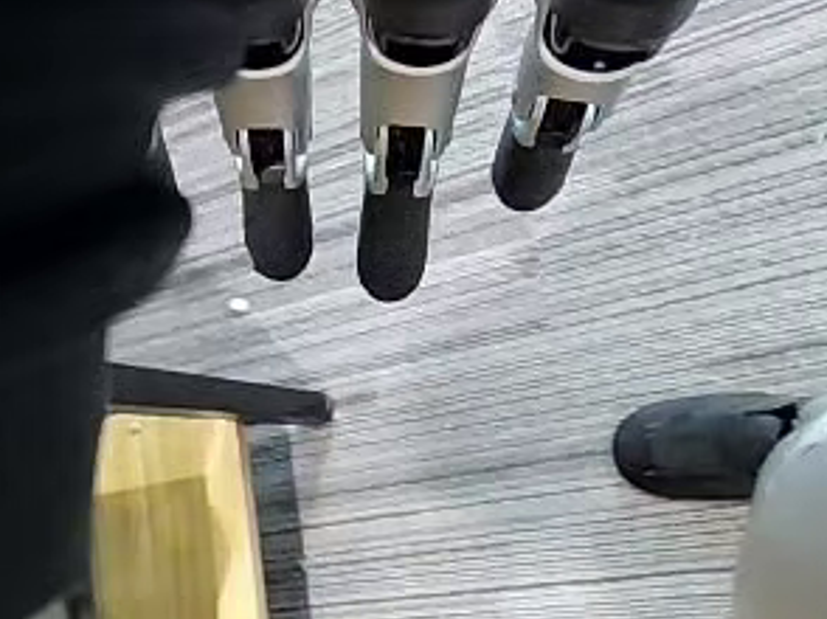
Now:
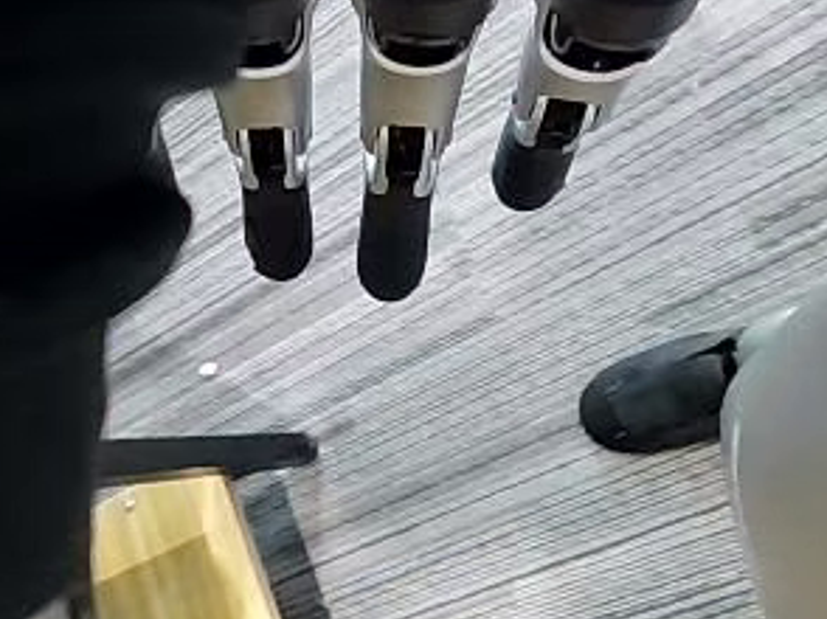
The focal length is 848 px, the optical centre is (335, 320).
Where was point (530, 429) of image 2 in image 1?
[555, 445]
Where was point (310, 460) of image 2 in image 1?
[324, 421]
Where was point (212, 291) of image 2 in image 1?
hidden
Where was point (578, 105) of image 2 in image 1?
on the gripper
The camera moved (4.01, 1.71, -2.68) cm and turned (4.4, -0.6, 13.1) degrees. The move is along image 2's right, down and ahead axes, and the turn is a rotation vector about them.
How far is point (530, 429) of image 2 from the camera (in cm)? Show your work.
In image 1: (555, 445)
Lens distortion: small
Without the rotation = (555, 445) rotated by (-4.4, 0.6, -13.1) degrees = (598, 457)
Disparity in x = 598 - 530 = 68 px
Pixels from centre = 598 - 335 = 263 px
Depth = (focal length * move right - pixels from centre * move ahead) / disparity = (848 * 4.01 - 263 * (-2.68)) / 68 = (3400.48 - (-704.84)) / 68 = 4105.32 / 68 = 60.4 cm
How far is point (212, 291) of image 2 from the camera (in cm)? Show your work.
In image 1: hidden, so can't triangulate
Depth by eye ~ 75.8 cm
